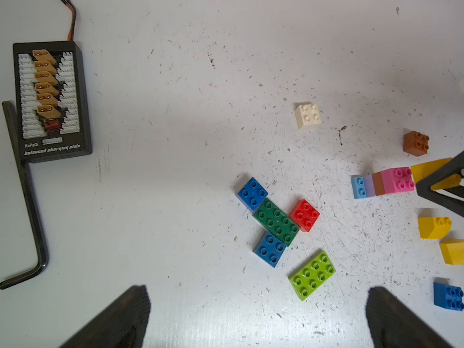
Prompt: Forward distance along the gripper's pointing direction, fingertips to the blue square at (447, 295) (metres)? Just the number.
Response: 0.162

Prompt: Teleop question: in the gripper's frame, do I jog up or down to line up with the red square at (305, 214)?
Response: down

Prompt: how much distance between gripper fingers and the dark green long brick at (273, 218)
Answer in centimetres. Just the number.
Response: 22.0

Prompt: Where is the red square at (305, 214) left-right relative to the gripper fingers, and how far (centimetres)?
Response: right by 6.7

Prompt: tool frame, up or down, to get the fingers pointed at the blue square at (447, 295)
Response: down

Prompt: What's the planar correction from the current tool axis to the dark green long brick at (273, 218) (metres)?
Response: right by 0.022, down by 0.110

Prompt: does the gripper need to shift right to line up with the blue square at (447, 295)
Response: Yes.

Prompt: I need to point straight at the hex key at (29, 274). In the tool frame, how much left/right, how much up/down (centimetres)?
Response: left by 25.1, down by 12.0

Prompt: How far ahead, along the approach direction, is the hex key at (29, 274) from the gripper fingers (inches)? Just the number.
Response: 4.4

